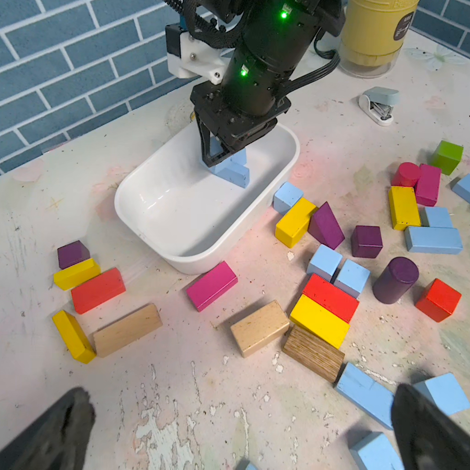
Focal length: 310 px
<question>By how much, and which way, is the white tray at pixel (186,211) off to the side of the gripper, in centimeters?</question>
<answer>left 7.6</answer>
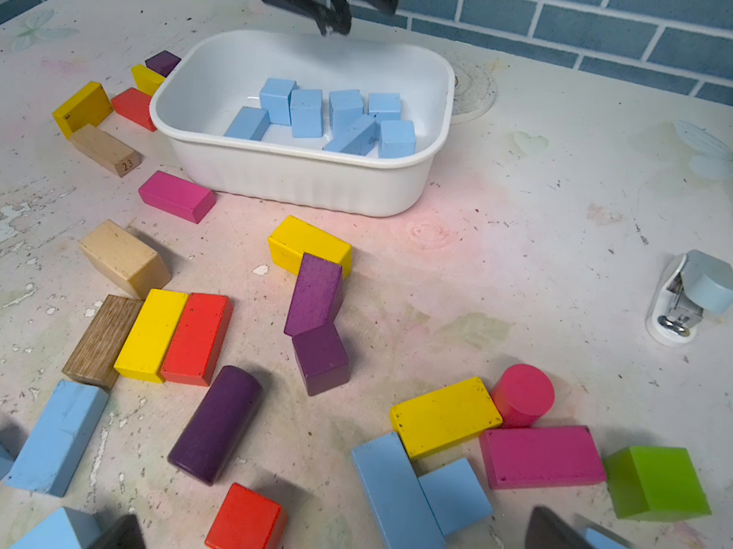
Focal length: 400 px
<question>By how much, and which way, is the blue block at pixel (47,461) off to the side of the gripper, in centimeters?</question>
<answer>left 16.2</answer>
